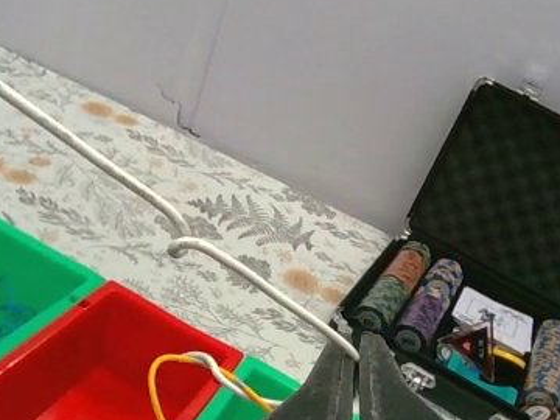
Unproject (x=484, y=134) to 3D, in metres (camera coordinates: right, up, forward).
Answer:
(0.239, 0.089, 0.702)

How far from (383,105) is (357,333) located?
1.052 feet

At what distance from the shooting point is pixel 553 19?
660 millimetres

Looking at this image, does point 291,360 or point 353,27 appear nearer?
point 291,360

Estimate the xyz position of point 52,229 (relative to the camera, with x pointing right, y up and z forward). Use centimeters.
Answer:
(-22.2, -2.1, 63.6)

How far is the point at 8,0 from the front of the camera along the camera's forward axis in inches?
35.84

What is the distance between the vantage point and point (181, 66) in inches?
33.65

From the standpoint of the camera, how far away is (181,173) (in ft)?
2.592

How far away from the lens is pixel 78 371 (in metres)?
0.474

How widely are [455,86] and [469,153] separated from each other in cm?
8.3

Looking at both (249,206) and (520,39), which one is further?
(249,206)

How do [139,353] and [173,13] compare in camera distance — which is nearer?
[139,353]

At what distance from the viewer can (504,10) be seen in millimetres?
676

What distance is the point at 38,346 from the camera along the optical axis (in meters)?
0.412

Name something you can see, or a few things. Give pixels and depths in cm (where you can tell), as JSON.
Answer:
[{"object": "white cable", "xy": [97, 157]}, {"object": "yellow cable", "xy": [153, 385]}, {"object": "red bin", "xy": [53, 405], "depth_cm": 46.2}]

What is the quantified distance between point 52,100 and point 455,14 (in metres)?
0.519

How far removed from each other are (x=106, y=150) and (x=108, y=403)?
386 mm

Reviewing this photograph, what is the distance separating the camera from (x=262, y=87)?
82.3 cm
